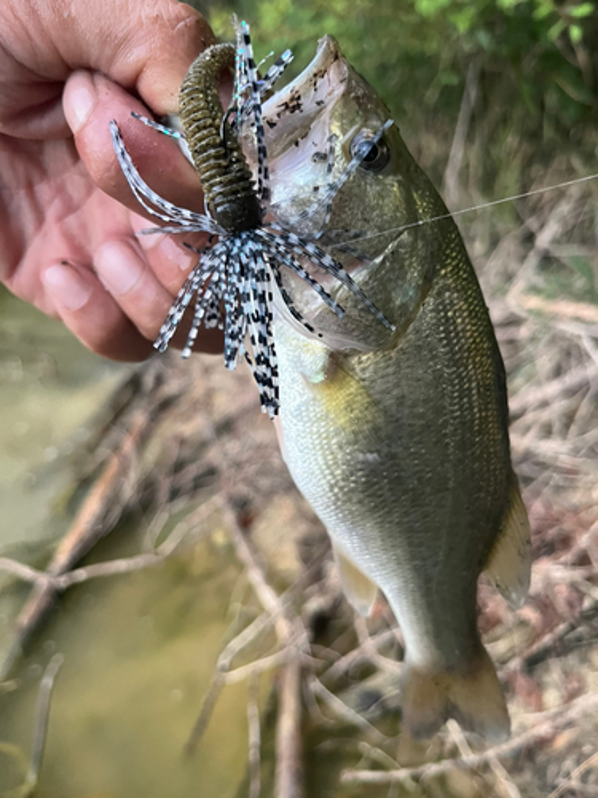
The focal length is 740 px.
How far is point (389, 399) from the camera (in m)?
0.23
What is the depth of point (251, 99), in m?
0.17
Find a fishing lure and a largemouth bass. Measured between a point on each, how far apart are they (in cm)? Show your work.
Fishing lure: at (241, 217), depth: about 17.4 cm
Largemouth bass: at (361, 355), depth: about 22.4 cm
Gap in the image plane: about 4.3 cm
Depth gap = 22.4 - 17.4 = 5.0 cm
Total distance = sqrt(gap in the image plane^2 + depth gap^2) = sqrt(4.3^2 + 5.0^2) = 6.6 cm
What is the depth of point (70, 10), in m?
0.22
